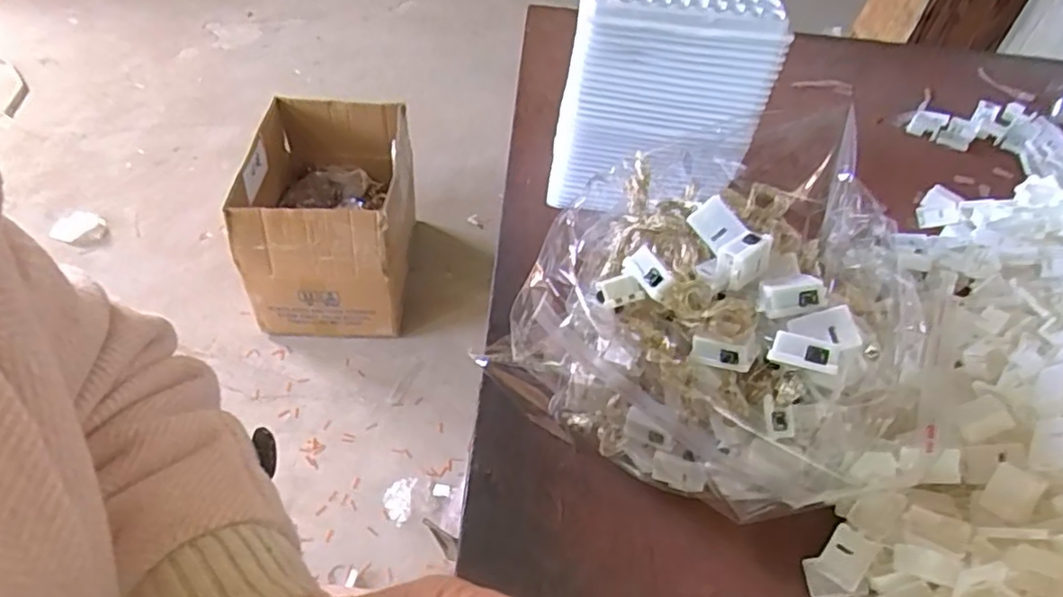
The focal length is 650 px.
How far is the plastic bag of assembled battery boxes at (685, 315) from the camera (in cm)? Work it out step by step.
Opposite edges: (474, 358), (947, 358)
Physical size ≈ 25.4 cm
Size in pixels = 947 - 474 = 473 px
Distance = focal length × physical size / size in pixels = 650 × 25.4 / 473 = 34.9 cm
